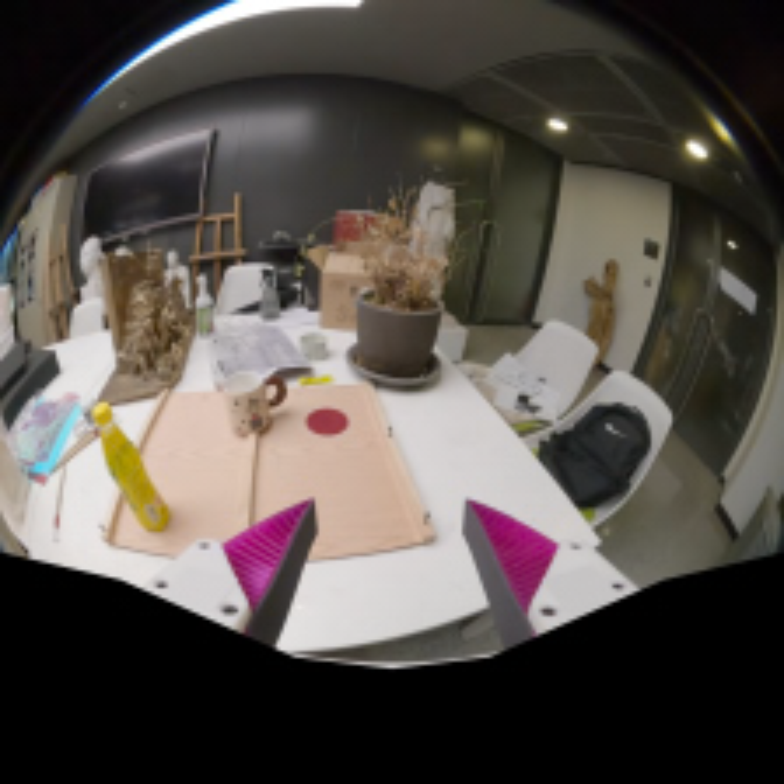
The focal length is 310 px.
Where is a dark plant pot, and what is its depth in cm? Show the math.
Position in the image: (397, 344)
Edge pixels: (359, 332), (431, 346)
Size in the image = √((431 − 359)² + (346 − 332)²) = 73 px
Actual size ≈ 18.9 cm
Depth = focal length × actual size ÷ size in the image = 310 × 18.9 ÷ 73 = 80.3 cm
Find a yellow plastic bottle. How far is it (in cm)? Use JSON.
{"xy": [152, 509], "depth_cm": 32.3}
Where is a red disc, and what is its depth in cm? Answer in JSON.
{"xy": [323, 421], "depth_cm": 64.9}
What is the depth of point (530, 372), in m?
1.54
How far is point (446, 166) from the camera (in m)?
2.36
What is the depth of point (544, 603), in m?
0.07
